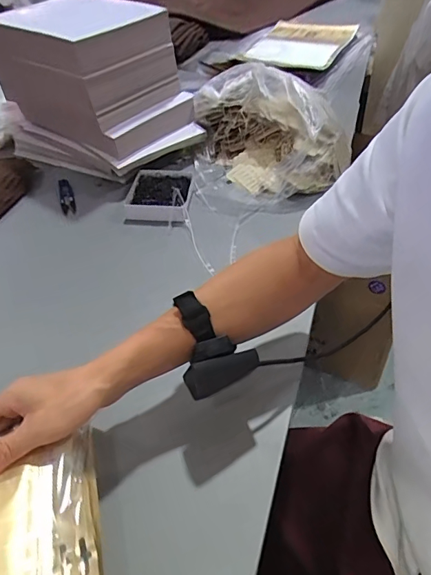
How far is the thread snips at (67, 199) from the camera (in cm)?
79.0
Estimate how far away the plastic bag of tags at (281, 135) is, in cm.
78.7
